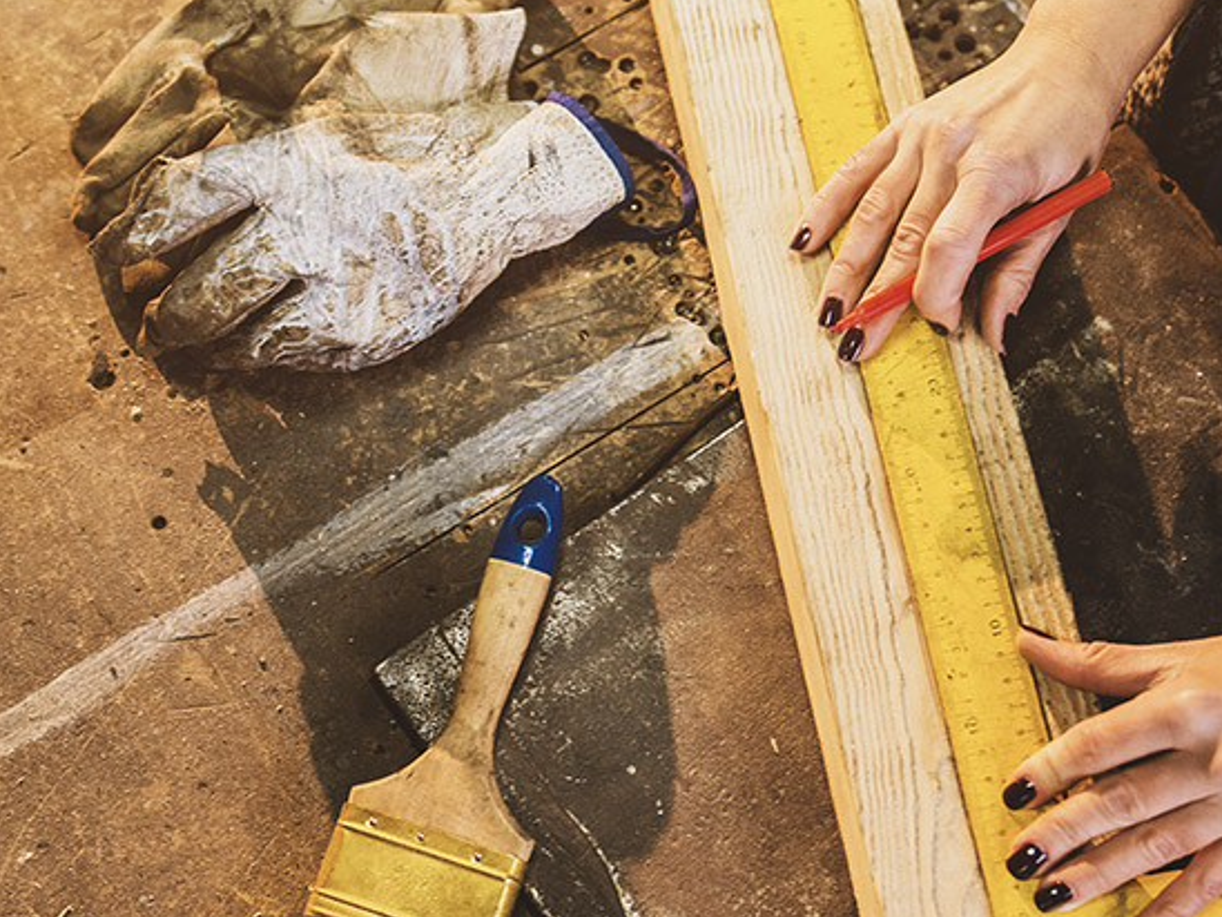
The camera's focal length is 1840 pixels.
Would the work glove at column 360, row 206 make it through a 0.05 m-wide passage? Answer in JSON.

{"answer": false}

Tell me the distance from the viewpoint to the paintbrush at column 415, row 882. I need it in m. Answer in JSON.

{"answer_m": 0.676}

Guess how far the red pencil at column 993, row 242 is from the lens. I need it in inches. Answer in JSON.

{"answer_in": 26.7}

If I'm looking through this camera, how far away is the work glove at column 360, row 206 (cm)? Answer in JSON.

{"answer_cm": 72.9}

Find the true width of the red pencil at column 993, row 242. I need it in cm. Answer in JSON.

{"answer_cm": 0.8}

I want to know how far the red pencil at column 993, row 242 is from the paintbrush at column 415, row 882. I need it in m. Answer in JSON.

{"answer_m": 0.317}

